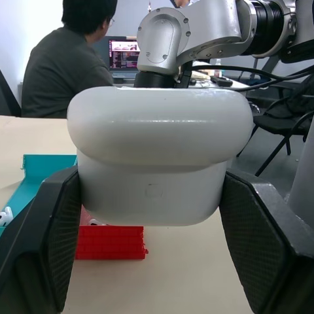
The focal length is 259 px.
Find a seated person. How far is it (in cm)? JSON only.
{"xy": [71, 65], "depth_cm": 89.8}
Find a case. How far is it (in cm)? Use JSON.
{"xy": [158, 157], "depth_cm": 7.4}
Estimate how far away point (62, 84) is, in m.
0.908
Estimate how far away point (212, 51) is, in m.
0.276
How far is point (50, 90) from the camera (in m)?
0.911
